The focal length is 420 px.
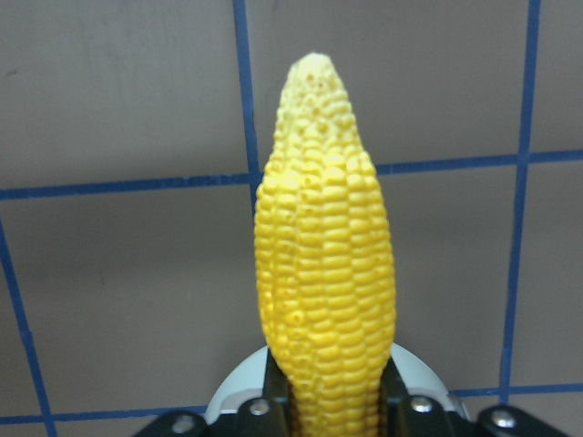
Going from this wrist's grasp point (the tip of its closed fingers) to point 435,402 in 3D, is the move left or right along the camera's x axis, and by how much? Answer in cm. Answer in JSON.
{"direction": "right", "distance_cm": 2.6}

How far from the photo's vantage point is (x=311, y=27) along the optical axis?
0.343m

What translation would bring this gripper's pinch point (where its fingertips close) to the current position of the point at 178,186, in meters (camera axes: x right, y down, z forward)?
(-0.115, -0.087, 0.215)

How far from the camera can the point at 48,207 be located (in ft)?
1.241

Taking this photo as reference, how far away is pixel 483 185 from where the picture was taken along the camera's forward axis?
14.89 inches

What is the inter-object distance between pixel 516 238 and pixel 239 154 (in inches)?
10.53

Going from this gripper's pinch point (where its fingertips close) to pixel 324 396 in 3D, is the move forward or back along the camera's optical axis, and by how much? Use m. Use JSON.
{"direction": "back", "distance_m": 0.028}

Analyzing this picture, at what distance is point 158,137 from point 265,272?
0.267 meters

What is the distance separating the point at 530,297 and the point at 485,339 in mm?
60

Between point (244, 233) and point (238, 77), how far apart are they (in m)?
0.136

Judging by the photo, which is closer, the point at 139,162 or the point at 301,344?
the point at 301,344

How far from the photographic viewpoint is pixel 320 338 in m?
0.129

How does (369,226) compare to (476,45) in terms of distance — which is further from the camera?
(476,45)

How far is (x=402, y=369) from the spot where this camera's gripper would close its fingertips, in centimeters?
20.9

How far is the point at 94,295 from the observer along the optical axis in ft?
1.315

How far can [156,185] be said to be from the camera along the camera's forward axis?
1.229 ft

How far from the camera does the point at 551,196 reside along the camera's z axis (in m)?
0.382

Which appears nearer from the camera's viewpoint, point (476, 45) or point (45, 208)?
point (476, 45)

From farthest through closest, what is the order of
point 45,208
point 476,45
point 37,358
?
point 37,358 → point 45,208 → point 476,45

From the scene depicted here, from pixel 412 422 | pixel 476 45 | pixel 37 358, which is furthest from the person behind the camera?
pixel 37 358

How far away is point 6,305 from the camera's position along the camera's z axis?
40.3cm

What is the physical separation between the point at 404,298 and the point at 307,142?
12.32 inches

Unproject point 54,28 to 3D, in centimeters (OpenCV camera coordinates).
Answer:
(-19.6, -15.3, 34.0)

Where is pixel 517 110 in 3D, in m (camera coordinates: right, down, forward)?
(0.191, -0.092, 0.361)

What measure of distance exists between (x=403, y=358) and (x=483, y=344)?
10.9 centimetres

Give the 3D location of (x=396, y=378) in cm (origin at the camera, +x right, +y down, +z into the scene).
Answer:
(3.1, 5.0, 13.1)

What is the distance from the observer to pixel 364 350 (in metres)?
0.131
